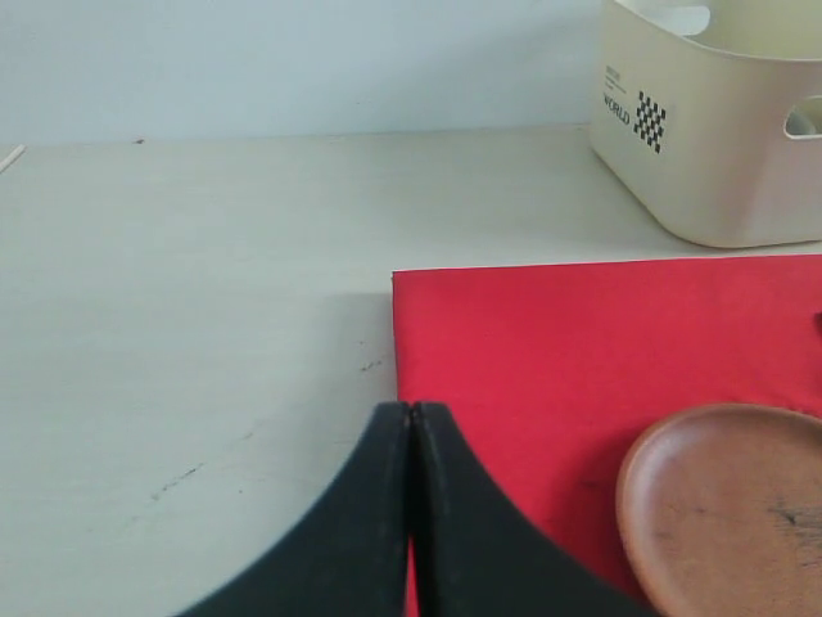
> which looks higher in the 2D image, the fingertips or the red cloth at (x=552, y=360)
In the 2D image, the red cloth at (x=552, y=360) appears higher than the fingertips.
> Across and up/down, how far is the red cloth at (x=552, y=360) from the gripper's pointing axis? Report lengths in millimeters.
Move 81 millimetres right and 99 millimetres down.
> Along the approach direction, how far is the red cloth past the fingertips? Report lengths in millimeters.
Approximately 224 millimetres.
